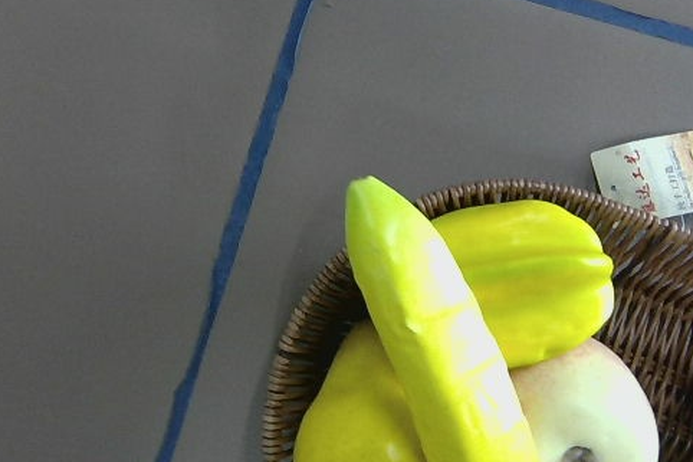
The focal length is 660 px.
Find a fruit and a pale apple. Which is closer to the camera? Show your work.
Fruit: at (437, 338), depth ≈ 23.9 cm
Pale apple: at (587, 408), depth ≈ 27.1 cm
Depths: 23.9 < 27.1
Answer: fruit
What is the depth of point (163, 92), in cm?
35.8
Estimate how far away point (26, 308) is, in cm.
35.3
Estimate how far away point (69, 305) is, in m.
0.353
